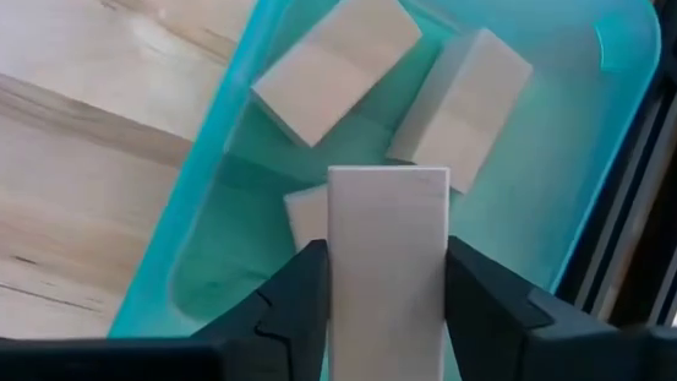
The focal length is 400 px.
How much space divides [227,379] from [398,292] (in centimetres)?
6.0

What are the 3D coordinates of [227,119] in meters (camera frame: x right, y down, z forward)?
(-0.045, -0.029, 0.161)

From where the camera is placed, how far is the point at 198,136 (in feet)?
0.524

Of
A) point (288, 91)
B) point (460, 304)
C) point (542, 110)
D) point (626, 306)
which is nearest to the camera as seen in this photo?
point (460, 304)

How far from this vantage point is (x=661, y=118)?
20.4cm

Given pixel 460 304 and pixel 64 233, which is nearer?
pixel 460 304

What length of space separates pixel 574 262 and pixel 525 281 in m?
0.159

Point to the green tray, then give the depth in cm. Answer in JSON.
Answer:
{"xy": [584, 124], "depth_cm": 21.1}

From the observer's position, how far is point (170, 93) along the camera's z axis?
155mm

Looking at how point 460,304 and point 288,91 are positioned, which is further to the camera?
point 288,91

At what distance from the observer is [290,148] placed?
0.170 m

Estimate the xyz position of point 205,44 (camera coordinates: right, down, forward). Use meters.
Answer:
(-0.052, -0.057, 0.156)

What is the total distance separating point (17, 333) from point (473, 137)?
0.192 m

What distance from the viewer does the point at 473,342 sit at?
0.078 meters

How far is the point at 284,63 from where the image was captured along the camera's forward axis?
136 mm

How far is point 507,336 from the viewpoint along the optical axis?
6.5 cm

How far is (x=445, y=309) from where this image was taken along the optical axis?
0.092 metres

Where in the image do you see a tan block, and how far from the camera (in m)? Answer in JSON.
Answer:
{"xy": [386, 272], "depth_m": 0.093}

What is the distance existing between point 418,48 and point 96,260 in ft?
0.531
